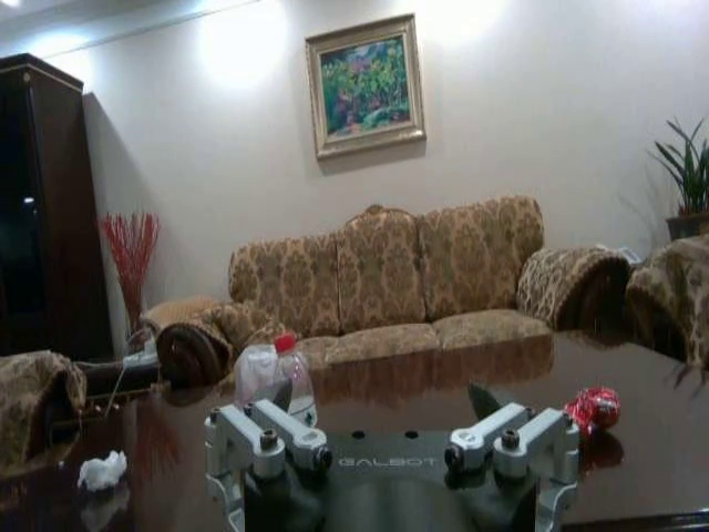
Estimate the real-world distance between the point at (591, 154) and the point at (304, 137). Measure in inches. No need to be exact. 80 in.
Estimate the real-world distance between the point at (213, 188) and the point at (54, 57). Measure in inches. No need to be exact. 60 in.
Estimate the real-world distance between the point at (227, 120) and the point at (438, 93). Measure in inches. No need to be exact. 62 in.
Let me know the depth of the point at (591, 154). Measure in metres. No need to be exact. 2.47 m.
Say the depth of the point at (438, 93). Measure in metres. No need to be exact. 2.57 m.
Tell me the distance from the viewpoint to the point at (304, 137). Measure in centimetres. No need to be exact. 270 cm.
